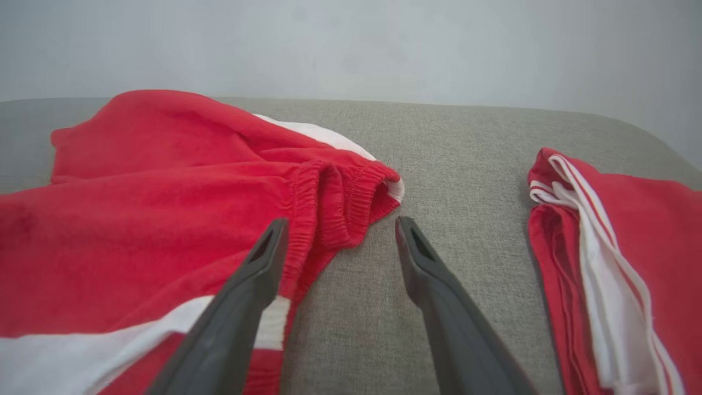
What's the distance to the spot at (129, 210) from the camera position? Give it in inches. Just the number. 5.2
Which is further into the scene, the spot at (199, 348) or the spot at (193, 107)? spot at (193, 107)
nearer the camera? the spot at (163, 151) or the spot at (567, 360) spot at (567, 360)
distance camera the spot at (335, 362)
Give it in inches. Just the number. 4.5
